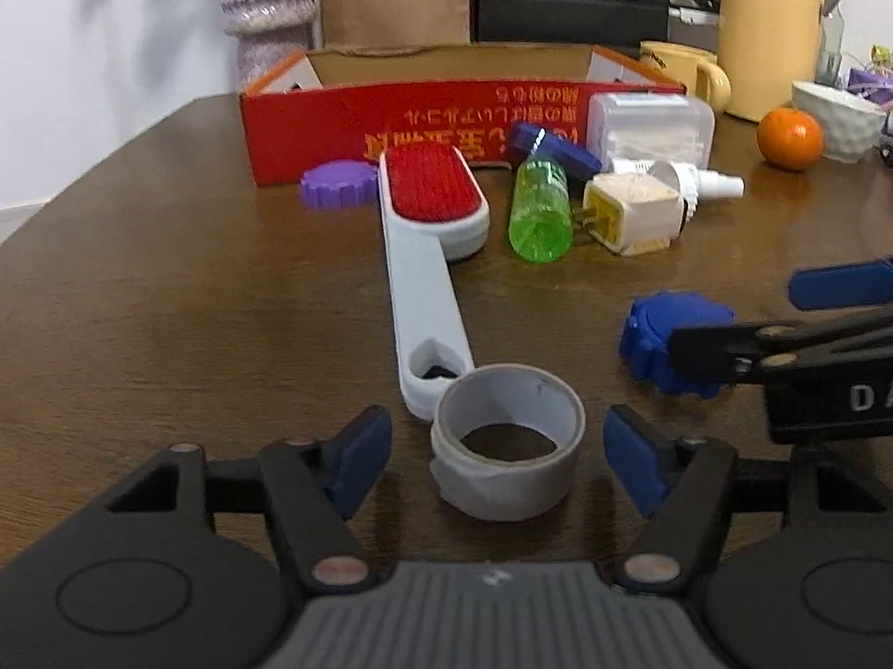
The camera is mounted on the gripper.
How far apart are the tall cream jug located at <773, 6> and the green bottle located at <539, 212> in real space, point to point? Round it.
~49 centimeters
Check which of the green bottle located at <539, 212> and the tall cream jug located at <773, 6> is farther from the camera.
the tall cream jug
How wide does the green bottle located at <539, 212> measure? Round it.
~3 centimeters
